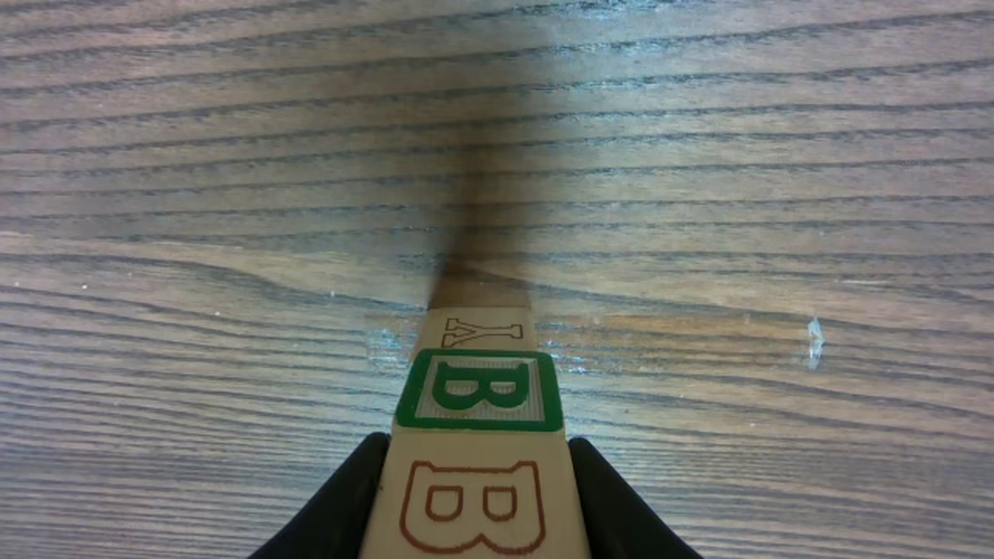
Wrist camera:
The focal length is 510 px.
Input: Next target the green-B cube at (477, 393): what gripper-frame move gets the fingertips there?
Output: Move 0.003 m to the left, 0.012 m up and 0.006 m forward.
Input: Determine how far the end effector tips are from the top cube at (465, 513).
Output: The gap is 0.026 m.
